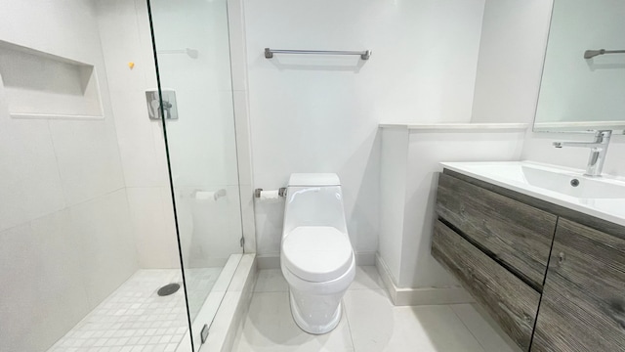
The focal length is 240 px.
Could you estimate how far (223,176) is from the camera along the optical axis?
142 centimetres

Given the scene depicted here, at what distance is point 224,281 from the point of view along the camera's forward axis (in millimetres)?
1407

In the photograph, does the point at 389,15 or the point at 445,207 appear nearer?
the point at 445,207

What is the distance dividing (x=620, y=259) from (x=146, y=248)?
234cm

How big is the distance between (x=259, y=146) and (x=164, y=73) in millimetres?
943

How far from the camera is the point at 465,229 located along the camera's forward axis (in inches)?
44.2

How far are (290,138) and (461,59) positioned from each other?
1.29 m

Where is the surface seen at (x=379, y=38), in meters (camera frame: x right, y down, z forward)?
(0.44, -0.91, 1.61)

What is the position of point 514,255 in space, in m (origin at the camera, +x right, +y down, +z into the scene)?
(0.72, 0.28, 0.86)

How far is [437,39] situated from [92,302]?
272 cm

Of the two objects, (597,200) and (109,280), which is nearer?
(597,200)

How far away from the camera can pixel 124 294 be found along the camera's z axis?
158 centimetres

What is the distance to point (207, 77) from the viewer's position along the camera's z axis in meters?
1.23

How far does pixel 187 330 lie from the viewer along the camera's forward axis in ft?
4.17

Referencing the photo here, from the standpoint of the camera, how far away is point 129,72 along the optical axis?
157 centimetres

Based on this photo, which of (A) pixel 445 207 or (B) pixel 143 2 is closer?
(A) pixel 445 207

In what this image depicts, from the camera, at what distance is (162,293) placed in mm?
1603

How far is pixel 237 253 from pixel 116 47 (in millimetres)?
1554

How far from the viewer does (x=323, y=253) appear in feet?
3.97

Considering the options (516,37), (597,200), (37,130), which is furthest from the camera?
(516,37)

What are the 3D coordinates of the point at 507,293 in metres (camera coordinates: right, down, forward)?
(0.72, 0.44, 0.90)

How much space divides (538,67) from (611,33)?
0.28 meters

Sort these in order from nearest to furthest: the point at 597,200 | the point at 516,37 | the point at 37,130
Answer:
the point at 597,200 → the point at 37,130 → the point at 516,37
